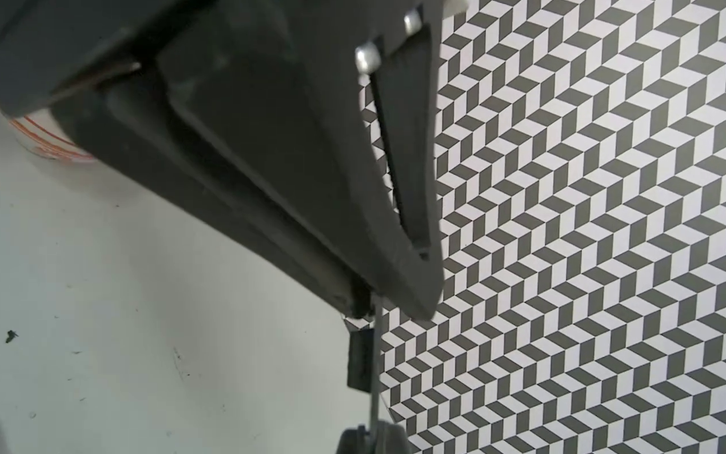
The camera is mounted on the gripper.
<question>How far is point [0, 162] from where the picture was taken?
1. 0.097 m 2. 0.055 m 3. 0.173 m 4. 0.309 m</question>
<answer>4. 0.309 m</answer>
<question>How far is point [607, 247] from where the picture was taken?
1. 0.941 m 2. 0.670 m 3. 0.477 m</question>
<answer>3. 0.477 m</answer>
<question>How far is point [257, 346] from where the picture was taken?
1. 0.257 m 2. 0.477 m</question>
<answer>2. 0.477 m</answer>
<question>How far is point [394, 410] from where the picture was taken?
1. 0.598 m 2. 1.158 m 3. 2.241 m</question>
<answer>1. 0.598 m</answer>
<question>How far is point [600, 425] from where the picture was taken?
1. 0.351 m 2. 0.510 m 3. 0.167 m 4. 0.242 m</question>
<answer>2. 0.510 m</answer>
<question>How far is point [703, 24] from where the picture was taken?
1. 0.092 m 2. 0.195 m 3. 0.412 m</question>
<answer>3. 0.412 m</answer>
